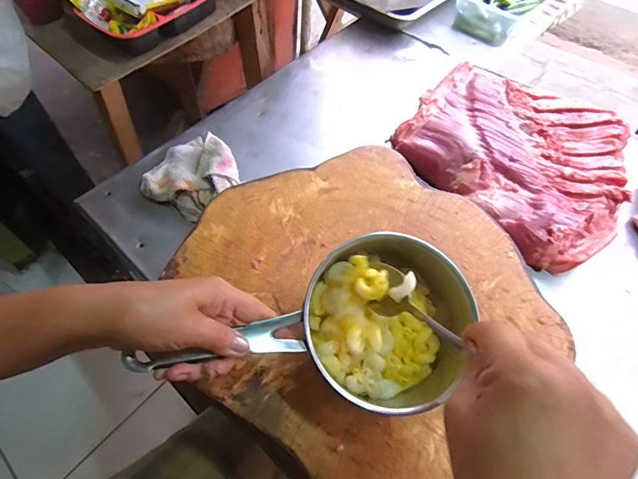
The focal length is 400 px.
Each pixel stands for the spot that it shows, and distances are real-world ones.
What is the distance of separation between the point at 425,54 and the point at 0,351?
87.5cm

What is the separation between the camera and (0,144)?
97.0 centimetres

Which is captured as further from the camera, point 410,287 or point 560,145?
point 560,145

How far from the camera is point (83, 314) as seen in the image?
10.54 inches

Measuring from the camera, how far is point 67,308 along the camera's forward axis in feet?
0.870

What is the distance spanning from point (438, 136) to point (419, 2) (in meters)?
0.441

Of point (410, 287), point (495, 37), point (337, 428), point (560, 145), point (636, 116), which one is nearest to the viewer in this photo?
point (410, 287)

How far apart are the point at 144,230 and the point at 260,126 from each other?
275 mm

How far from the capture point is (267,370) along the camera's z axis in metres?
0.407

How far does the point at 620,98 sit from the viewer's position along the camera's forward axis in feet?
6.390

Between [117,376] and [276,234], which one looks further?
[117,376]

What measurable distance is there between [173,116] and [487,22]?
1.009m

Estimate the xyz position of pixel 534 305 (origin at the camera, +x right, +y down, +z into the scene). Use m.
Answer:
(0.237, 0.072, 0.472)

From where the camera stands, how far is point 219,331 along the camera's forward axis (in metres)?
0.308

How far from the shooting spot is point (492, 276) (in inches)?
19.20

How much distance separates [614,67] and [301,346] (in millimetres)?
2621

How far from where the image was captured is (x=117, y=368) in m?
1.031

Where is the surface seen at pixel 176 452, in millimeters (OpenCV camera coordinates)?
(-176, 260, 497)

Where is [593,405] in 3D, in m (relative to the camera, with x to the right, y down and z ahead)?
(0.129, 0.078, 0.208)

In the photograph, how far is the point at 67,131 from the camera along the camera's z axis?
5.144ft

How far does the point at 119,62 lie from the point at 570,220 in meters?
0.693

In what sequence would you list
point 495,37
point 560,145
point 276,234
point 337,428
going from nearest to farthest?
point 337,428 → point 276,234 → point 560,145 → point 495,37

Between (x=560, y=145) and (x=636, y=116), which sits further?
(x=636, y=116)
